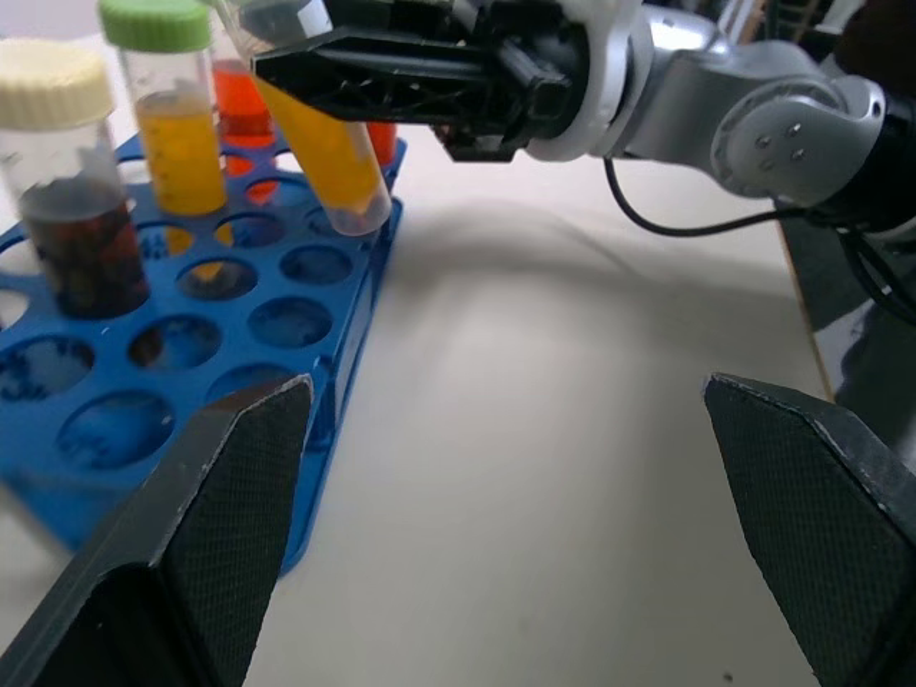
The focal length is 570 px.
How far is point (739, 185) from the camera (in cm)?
25.5
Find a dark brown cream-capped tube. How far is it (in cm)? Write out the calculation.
Location: (65, 185)
Endpoints: (40, 41), (85, 303)
Span in pixels = √((85 − 40)² + (303 − 41)²) = 266 px
Real span ≈ 7.3 cm
Depth = focal length × real span ÷ span in pixels = 570 × 7.3 ÷ 266 = 15.6 cm
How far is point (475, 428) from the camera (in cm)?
22.4
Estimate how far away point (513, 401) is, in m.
0.238
